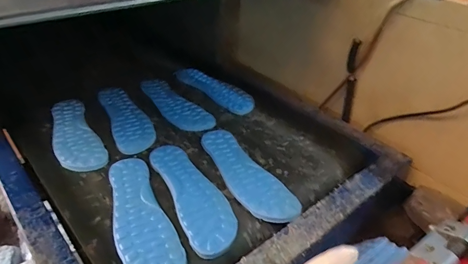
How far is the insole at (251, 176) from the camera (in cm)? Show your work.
Edge pixels: (203, 134), (290, 221)
Physical size ≈ 21.0 cm
Apparent size = √((290 − 203)² + (221 − 134)²) = 123 px
Focal length ≈ 360 px
Depth = focal length × physical size / apparent size = 360 × 21.0 / 123 = 61.5 cm
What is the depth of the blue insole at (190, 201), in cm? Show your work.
Edge pixels: (168, 145), (222, 254)
Physical size ≈ 19.4 cm
Apparent size = √((222 − 168)² + (254 − 145)²) = 122 px
Depth = focal length × physical size / apparent size = 360 × 19.4 / 122 = 57.2 cm
